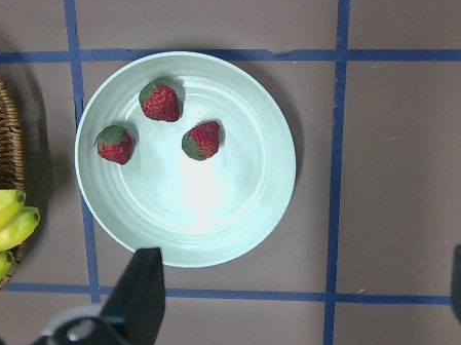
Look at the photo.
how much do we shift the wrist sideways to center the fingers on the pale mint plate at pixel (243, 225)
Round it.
Something like 0.04 metres left.

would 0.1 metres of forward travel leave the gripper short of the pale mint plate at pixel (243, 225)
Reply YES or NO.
YES

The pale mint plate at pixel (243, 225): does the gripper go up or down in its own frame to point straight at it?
Go down.

